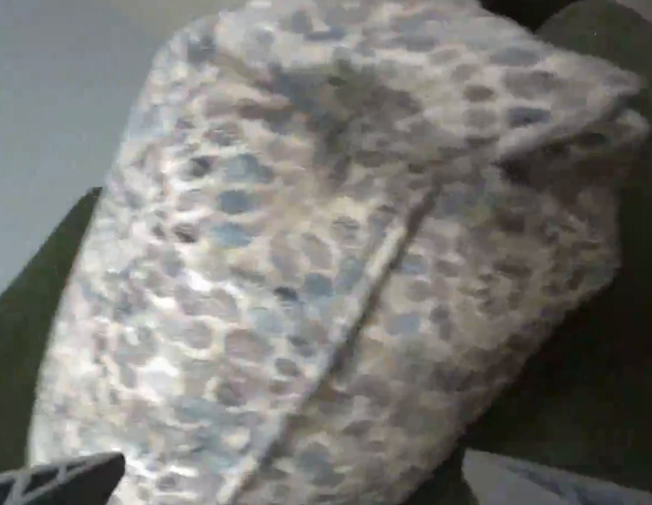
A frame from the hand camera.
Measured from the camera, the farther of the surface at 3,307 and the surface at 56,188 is the surface at 56,188.
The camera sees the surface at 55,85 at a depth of 1.46 meters.
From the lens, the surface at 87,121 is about 1.46 meters away.
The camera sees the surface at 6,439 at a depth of 0.60 meters.
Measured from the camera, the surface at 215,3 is 1.69 meters away.
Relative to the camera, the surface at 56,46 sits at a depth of 1.54 meters.
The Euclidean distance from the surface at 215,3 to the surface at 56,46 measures 0.50 meters.
